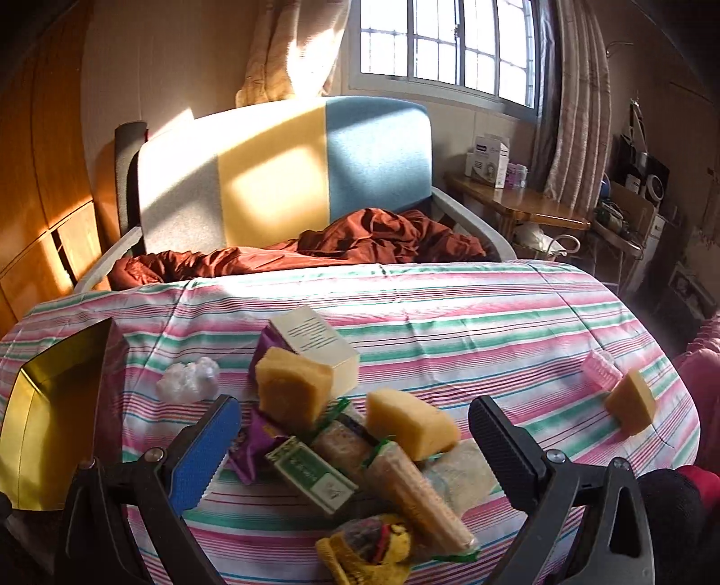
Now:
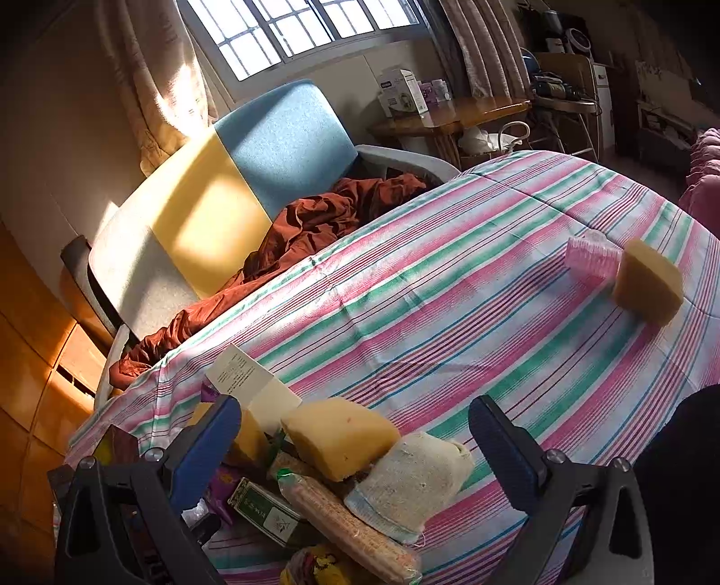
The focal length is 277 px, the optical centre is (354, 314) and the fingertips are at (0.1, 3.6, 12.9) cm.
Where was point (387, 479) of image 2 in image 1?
[462, 465]
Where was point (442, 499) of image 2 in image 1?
[485, 493]
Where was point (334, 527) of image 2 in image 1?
[422, 497]
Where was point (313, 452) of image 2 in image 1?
[405, 430]
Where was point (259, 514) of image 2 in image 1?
[308, 476]
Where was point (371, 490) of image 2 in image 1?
[447, 472]
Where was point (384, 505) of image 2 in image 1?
[455, 485]
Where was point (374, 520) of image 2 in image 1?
[443, 498]
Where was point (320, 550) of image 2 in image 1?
[392, 519]
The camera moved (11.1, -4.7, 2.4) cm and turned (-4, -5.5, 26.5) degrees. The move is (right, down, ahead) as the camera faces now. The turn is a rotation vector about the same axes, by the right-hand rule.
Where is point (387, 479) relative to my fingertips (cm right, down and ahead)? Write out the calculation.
In image 1: (462, 465)
Lens distortion: too large to triangulate
Depth ≈ 13.7 cm
Right of the camera ≈ 1.9 cm
Down from the camera ≈ 9.4 cm
From the fingertips = (right, down, depth) - fingertips = (1.9, 9.4, 13.7) - (0.1, 3.6, 12.9) = (1.8, 5.8, 0.8) cm
If I closed now, would that point be between the fingertips? no
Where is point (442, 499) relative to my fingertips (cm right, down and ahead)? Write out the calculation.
In image 1: (485, 493)
Lens distortion: too large to triangulate
Depth ≈ 13.1 cm
Right of the camera ≈ 5.2 cm
Down from the camera ≈ 10.9 cm
From the fingertips = (right, down, depth) - fingertips = (5.2, 10.9, 13.1) - (0.1, 3.6, 12.9) = (5.1, 7.3, 0.2) cm
If I closed now, would that point be between the fingertips? no
